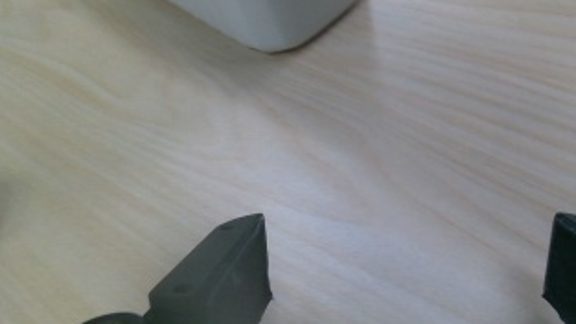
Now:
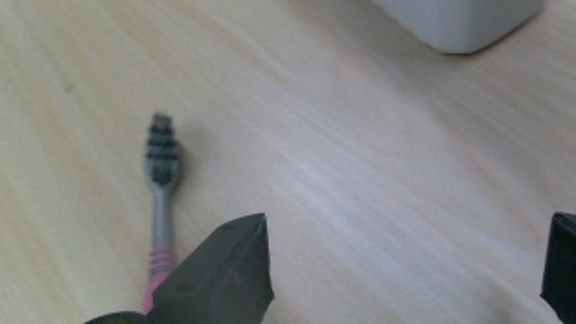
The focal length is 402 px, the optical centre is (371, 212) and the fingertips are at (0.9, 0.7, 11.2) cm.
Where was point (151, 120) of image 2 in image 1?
out of view
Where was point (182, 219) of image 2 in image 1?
out of view
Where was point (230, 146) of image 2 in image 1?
[53, 182]
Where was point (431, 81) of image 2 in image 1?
[260, 82]
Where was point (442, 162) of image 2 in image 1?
[272, 156]
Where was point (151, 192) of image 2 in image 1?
out of view
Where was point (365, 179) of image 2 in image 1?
[195, 188]
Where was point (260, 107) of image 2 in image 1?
[87, 138]
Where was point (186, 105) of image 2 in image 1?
[7, 151]
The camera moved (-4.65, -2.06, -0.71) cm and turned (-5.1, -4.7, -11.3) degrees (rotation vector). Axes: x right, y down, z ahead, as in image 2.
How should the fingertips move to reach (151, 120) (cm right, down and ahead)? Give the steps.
In image 1: out of view, so can't triangulate
Estimated depth ~ 18.2 cm
Right of the camera = (x - centre x) * depth / focal length = (151 - 371) * 18.2 / 402 = -10.0 cm
Down from the camera = (y - centre y) * depth / focal length = (120 - 212) * 18.2 / 402 = -4.2 cm
Offset = (right, down, depth) - fingertips = (-10.0, -4.2, 18.2) - (0.9, 0.7, 11.2) = (-10.9, -4.9, 7.0) cm
Between the fingers? no
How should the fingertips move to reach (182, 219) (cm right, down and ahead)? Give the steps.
In image 1: out of view, so can't triangulate
Estimated depth ~ 15.9 cm
Right of the camera = (x - centre x) * depth / focal length = (182 - 371) * 15.9 / 402 = -7.5 cm
Down from the camera = (y - centre y) * depth / focal length = (219 - 212) * 15.9 / 402 = 0.3 cm
Offset = (right, down, depth) - fingertips = (-7.5, 0.3, 15.9) - (0.9, 0.7, 11.2) = (-8.4, -0.4, 4.7) cm
Between the fingers? no
